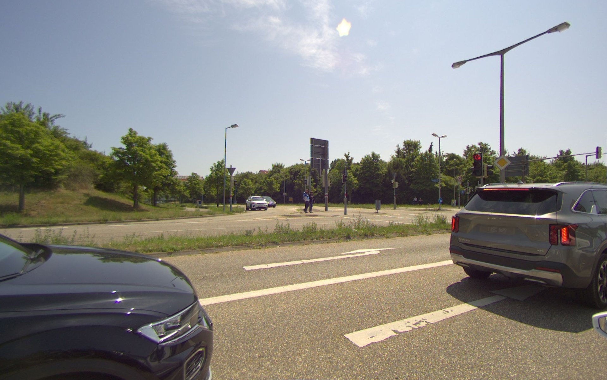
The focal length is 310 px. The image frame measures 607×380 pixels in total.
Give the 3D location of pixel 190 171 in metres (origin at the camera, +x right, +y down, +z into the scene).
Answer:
(-19.50, -3.43, 52.60)

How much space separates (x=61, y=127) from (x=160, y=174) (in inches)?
503

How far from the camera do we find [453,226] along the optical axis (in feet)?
16.9

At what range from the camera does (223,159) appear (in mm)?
42950

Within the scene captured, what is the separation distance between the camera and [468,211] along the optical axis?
4888mm

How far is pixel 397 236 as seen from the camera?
35.0ft

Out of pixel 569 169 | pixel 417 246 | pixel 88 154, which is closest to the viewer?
pixel 417 246

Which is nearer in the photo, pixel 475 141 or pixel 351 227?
pixel 351 227

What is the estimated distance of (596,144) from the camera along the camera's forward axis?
3175 cm

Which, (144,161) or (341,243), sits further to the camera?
(144,161)

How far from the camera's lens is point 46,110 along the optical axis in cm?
3102

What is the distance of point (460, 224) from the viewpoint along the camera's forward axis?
5.01 m

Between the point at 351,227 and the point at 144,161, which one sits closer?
the point at 351,227

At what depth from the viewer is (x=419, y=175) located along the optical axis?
58087mm

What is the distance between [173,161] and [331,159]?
155 feet

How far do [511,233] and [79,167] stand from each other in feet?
110

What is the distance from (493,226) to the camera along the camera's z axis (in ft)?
15.0

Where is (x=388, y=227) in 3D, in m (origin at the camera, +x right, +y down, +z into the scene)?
(3.08, 1.27, 11.57)

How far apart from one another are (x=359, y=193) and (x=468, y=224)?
6003 cm

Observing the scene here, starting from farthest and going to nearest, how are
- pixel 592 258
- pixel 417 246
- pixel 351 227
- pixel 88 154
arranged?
pixel 88 154 > pixel 351 227 > pixel 417 246 > pixel 592 258

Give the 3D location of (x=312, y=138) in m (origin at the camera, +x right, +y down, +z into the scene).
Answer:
(0.68, -4.94, 29.86)

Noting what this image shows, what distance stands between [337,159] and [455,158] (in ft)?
81.0

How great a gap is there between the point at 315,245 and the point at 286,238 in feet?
3.15
